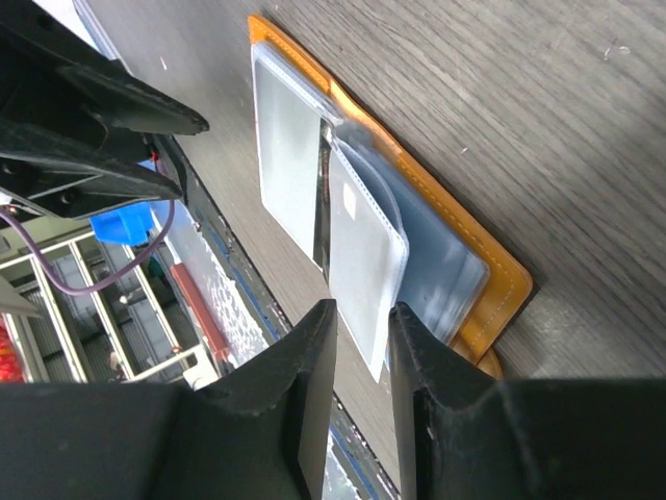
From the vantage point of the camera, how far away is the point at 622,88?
79 mm

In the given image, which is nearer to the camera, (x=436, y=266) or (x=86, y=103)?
(x=436, y=266)

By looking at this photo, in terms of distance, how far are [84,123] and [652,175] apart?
27.5 centimetres

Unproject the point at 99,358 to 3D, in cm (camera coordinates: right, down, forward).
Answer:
(-193.7, 90.8, 388.4)

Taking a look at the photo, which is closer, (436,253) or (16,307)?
(436,253)

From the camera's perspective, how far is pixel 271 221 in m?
0.304

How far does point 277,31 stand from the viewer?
0.586ft

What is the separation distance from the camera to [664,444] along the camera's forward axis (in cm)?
2.9

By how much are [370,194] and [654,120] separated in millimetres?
83

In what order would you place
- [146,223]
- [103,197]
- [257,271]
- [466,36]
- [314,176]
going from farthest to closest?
[146,223]
[257,271]
[103,197]
[314,176]
[466,36]

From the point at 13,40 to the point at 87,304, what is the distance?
14.124 ft

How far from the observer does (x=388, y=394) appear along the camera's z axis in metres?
0.250

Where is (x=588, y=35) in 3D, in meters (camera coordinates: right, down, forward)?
(0.048, -0.040, 0.081)

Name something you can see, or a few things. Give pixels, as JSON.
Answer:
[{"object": "raised clear sleeve page", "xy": [365, 250]}]

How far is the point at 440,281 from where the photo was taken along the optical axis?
5.38 inches

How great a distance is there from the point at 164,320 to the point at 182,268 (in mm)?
3262

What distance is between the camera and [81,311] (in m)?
3.993

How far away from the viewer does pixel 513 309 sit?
122 mm
